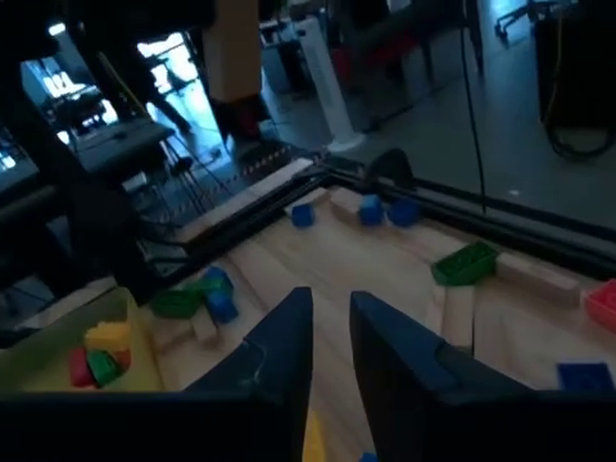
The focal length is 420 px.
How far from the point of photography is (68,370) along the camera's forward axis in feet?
1.763

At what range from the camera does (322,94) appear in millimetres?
2910

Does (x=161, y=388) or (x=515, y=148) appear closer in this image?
(x=161, y=388)

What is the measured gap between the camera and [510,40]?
3.781 metres

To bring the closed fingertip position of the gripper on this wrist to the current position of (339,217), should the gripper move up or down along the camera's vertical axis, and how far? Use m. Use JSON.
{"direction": "up", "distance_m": 0.040}

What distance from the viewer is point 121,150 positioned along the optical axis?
93.5 cm

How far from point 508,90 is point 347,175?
271.6 centimetres

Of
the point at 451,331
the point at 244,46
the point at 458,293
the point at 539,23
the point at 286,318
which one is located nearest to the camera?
the point at 286,318

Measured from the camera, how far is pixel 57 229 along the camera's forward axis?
2.813 feet

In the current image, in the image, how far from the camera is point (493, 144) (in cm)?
237.9

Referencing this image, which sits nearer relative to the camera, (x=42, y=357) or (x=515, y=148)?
(x=42, y=357)

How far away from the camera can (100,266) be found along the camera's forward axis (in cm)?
59.3

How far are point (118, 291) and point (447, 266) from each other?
0.419m

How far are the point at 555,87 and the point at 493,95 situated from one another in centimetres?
87.0

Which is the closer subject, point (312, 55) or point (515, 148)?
point (515, 148)

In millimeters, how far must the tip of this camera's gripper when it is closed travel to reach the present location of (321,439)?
265

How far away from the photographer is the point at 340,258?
555mm

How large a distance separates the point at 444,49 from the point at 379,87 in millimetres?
889

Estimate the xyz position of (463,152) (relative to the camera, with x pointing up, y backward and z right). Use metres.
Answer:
(0.457, -2.439, 0.902)

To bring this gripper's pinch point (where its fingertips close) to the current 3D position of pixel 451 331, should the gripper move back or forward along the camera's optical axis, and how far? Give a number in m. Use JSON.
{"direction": "forward", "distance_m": 0.266}

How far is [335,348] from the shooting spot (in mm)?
428

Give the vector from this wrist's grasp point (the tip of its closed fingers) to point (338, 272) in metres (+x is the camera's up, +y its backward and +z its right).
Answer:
(-0.034, -0.423, 0.031)

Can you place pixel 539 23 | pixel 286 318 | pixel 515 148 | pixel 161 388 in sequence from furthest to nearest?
pixel 515 148 > pixel 539 23 > pixel 161 388 > pixel 286 318

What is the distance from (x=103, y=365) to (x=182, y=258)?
0.706ft

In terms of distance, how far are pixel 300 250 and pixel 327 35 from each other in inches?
109.69

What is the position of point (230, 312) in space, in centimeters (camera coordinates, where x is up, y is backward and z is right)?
(-10.3, -52.0, -9.8)

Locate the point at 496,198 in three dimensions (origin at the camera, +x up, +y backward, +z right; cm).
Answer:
(15.2, -196.1, 87.4)
